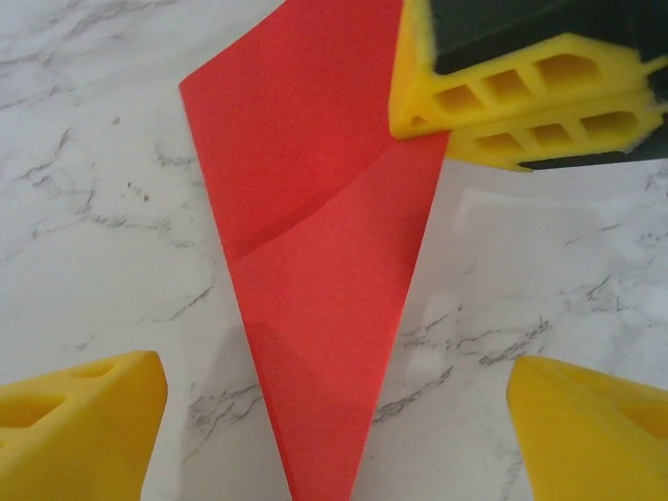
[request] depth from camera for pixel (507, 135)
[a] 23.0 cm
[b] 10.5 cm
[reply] b
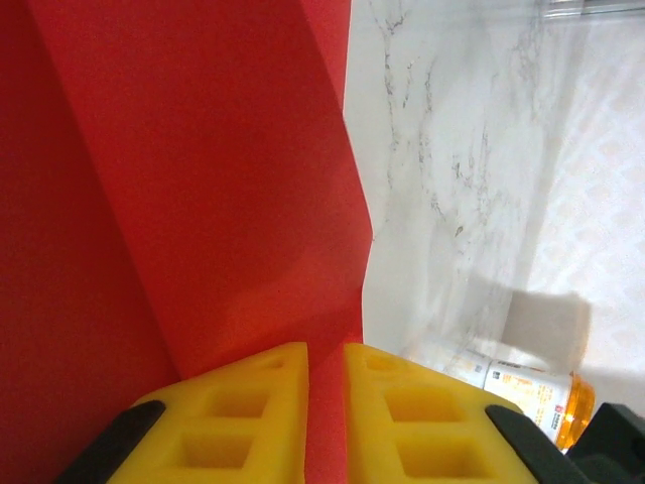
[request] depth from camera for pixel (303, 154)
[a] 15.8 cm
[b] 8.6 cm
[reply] b
